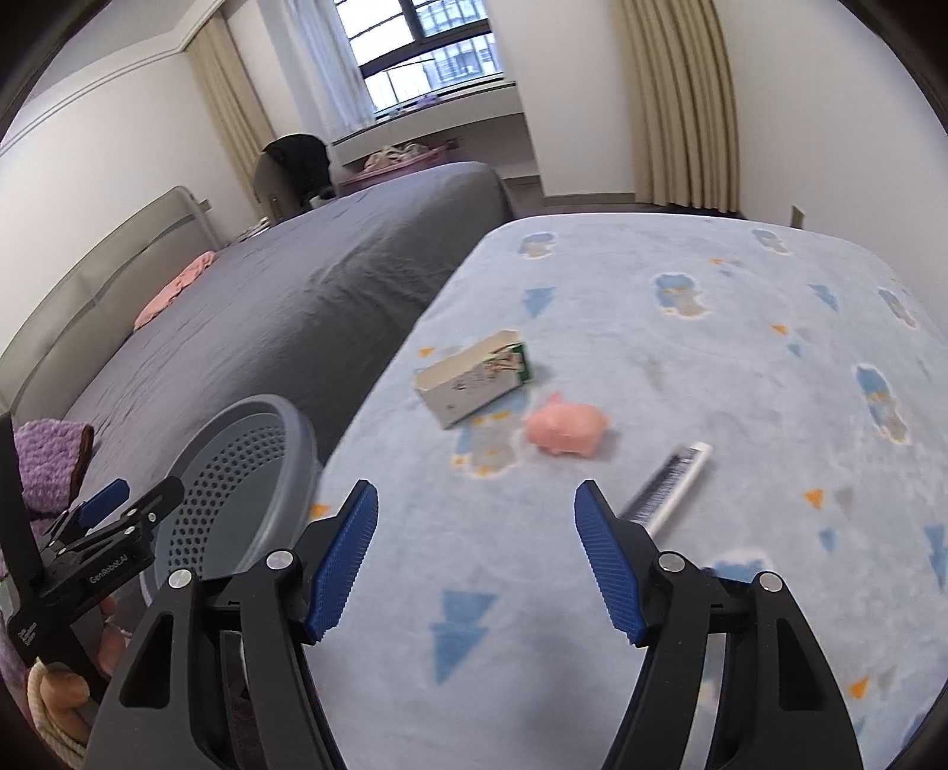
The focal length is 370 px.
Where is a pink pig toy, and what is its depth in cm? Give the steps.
Position in the image: (561, 426)
Edge pixels: (536, 411), (599, 443)
Size in the image = √((599 - 536)² + (443 - 411)²) = 71 px
Actual size ≈ 4.3 cm
Distance from the camera = focal length · actual size / size in the image = 370 · 4.3 / 71 = 22.4 cm
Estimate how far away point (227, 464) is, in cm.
38.3
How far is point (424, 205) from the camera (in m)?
0.759
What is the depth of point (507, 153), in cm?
206.4
